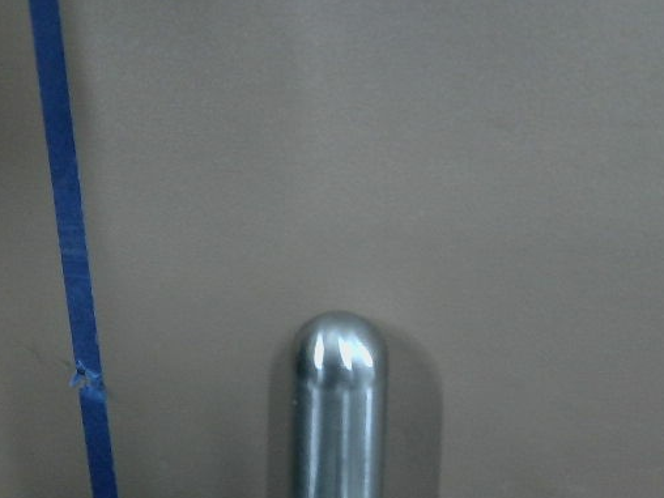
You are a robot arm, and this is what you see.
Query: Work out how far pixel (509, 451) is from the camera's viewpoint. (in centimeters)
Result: Approximately 15.9 cm.
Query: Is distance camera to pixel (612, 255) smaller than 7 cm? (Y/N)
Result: N
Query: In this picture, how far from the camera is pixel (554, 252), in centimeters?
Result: Somewhere near 14.3 cm.
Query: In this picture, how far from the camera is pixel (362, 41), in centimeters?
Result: Estimated at 14.3 cm.
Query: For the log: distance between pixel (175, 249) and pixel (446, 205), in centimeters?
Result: Straight line: 7.6 cm.
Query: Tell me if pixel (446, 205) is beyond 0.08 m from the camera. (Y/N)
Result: Y
